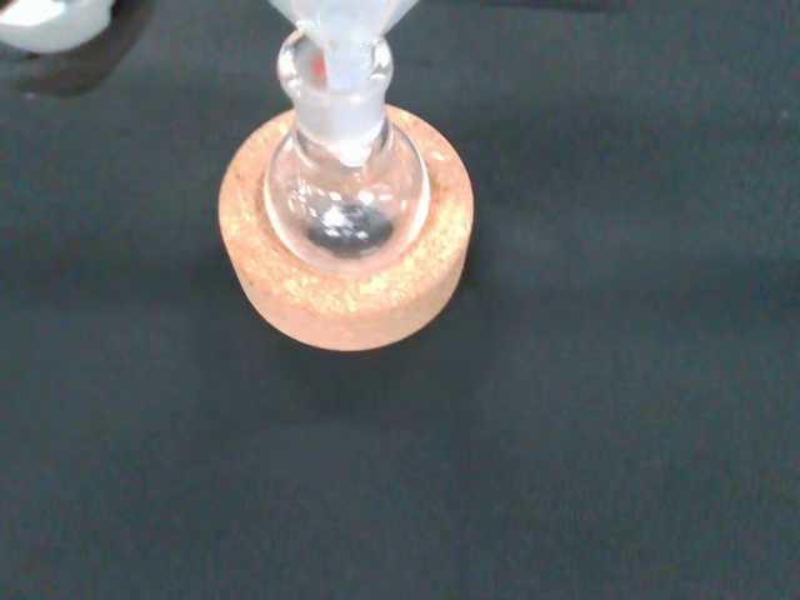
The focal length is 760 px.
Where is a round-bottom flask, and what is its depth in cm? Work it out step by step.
Pixel: (348, 188)
Edge pixels: (277, 148), (424, 164)
Apparent span = √((424 - 277)² + (164 - 148)²) = 148 px
Real span ≈ 4.3 cm
Distance from the camera = focal length × real span / apparent span = 760 × 4.3 / 148 = 22.1 cm
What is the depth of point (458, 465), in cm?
23.0
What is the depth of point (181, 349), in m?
0.242
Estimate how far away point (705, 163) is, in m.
0.279
